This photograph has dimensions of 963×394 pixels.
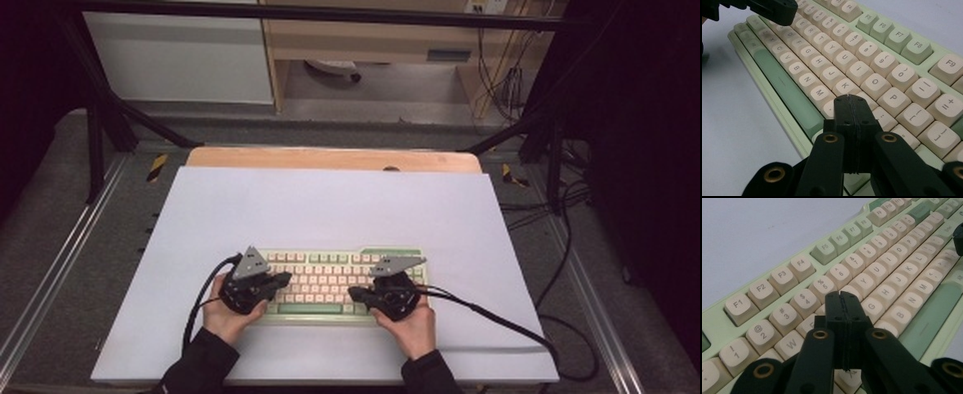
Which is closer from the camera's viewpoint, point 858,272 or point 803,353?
point 803,353

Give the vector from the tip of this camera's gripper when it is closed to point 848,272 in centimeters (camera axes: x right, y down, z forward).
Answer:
(1.1, -2.8, 3.5)

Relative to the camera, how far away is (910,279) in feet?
0.523

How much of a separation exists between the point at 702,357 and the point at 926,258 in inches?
7.82

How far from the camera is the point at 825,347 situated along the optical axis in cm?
6.3

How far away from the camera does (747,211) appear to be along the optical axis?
0.247 meters

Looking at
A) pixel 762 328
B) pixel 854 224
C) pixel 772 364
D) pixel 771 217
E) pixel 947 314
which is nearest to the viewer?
pixel 772 364

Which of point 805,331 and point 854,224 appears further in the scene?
point 854,224

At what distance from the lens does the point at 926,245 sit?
0.184 metres

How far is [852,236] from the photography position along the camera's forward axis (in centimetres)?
17.3

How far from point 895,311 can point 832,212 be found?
18.9cm

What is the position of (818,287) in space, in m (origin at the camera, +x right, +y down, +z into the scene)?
(-0.011, -0.007, 0.136)

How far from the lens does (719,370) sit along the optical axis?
0.318ft

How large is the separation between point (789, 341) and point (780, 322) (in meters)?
0.014

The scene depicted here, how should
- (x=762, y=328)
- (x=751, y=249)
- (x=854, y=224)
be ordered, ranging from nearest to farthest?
(x=762, y=328) → (x=854, y=224) → (x=751, y=249)

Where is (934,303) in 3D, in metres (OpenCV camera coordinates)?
(0.081, 0.006, 0.146)

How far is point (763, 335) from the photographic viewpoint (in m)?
0.111

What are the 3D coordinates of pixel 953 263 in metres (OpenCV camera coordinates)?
(0.116, -0.032, 0.177)

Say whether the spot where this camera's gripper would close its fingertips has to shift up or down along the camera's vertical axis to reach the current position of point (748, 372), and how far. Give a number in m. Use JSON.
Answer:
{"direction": "down", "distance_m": 0.017}

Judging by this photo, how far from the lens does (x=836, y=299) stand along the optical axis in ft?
0.291

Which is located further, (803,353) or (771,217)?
(771,217)

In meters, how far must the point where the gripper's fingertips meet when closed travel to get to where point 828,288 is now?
0.028

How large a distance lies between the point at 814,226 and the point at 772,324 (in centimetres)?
16.4

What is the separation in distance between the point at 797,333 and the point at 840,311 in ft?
0.163

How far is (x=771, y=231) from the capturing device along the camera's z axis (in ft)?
0.740

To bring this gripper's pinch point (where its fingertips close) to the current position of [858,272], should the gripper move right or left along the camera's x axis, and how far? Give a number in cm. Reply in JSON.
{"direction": "right", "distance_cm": 2.0}

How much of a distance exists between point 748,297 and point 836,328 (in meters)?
0.084
